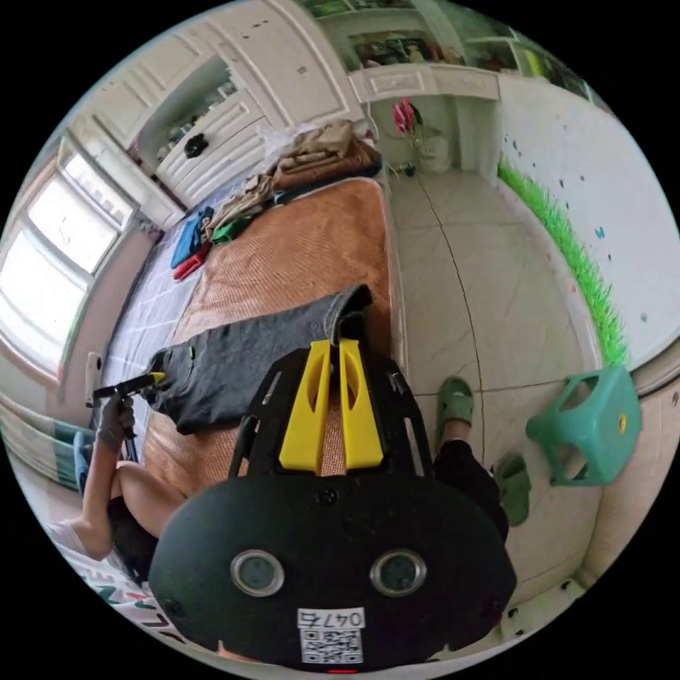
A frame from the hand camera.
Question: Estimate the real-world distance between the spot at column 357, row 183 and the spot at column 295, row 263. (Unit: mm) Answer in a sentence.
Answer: From the spot at column 357, row 183 to the spot at column 295, row 263 it is 370 millimetres.

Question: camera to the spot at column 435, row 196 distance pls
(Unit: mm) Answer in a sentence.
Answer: The distance between the camera and the spot at column 435, row 196 comes out to 1131 millimetres.

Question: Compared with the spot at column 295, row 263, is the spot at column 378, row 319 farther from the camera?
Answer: no

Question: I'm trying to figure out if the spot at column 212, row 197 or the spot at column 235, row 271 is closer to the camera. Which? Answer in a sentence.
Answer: When the spot at column 212, row 197 and the spot at column 235, row 271 are compared by distance to the camera, the closer is the spot at column 235, row 271.

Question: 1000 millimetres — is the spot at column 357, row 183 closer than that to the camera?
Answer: yes

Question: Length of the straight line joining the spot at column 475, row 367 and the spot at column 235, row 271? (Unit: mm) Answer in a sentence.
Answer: A string stretched from the spot at column 475, row 367 to the spot at column 235, row 271 would measure 974 millimetres.

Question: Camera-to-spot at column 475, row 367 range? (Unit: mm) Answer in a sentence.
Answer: The spot at column 475, row 367 lies at roughly 725 millimetres from the camera.

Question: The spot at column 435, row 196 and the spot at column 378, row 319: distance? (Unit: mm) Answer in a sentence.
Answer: Between the spot at column 435, row 196 and the spot at column 378, row 319, the distance is 1474 millimetres.

